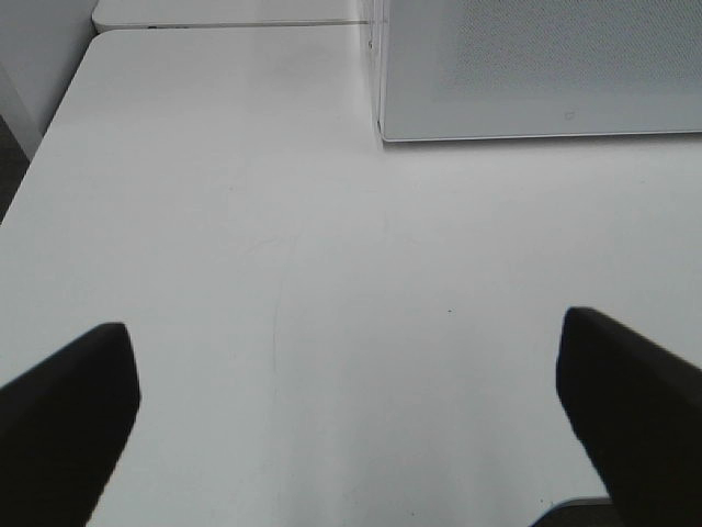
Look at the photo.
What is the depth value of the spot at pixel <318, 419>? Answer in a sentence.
In camera coordinates, the spot at pixel <318, 419> has a depth of 0.360m.
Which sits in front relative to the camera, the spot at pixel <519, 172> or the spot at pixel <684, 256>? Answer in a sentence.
Between the spot at pixel <519, 172> and the spot at pixel <684, 256>, the one closer to the camera is the spot at pixel <684, 256>.
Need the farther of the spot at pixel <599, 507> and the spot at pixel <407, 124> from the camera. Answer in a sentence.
Comparing the spot at pixel <599, 507> with the spot at pixel <407, 124>, the object at greater depth is the spot at pixel <407, 124>.
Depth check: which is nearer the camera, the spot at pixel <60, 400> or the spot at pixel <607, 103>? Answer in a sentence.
Looking at the spot at pixel <60, 400> and the spot at pixel <607, 103>, the camera sits closer to the spot at pixel <60, 400>.
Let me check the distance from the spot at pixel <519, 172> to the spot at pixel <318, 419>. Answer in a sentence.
The real-world distance between the spot at pixel <519, 172> and the spot at pixel <318, 419> is approximately 0.296m.
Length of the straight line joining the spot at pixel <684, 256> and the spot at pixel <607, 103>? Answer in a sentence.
Between the spot at pixel <684, 256> and the spot at pixel <607, 103>, the distance is 0.152m.
